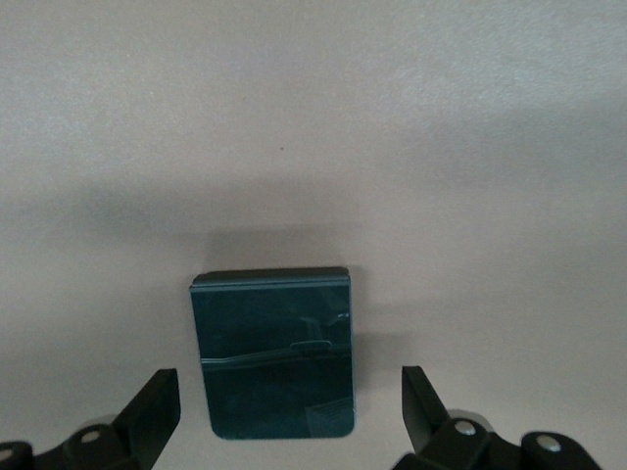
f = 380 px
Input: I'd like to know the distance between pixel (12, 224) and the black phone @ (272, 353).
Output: About 137 millimetres, straight-line.
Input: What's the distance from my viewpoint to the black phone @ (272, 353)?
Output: It's 170 millimetres away.
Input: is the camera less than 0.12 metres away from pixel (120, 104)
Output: no
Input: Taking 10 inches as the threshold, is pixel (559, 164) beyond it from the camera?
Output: no
